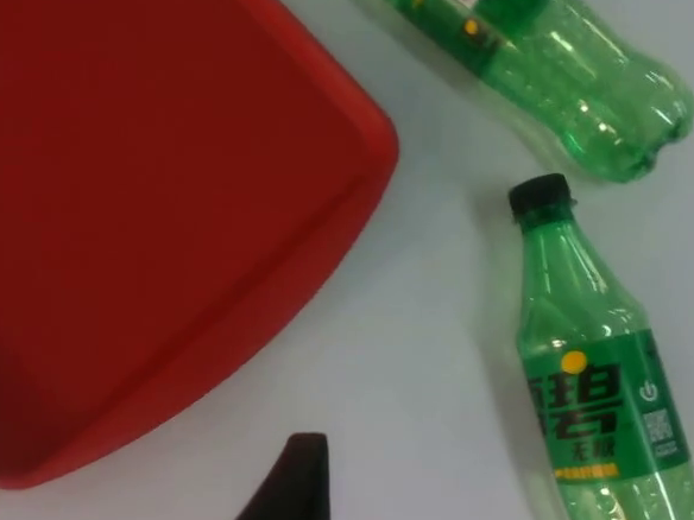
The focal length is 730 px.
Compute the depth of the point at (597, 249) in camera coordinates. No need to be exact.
about 38 cm
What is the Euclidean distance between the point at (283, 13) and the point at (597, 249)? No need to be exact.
about 20 cm
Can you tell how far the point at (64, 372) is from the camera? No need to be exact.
about 34 cm
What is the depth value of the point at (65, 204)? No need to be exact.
about 35 cm
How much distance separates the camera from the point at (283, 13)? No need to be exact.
about 38 cm
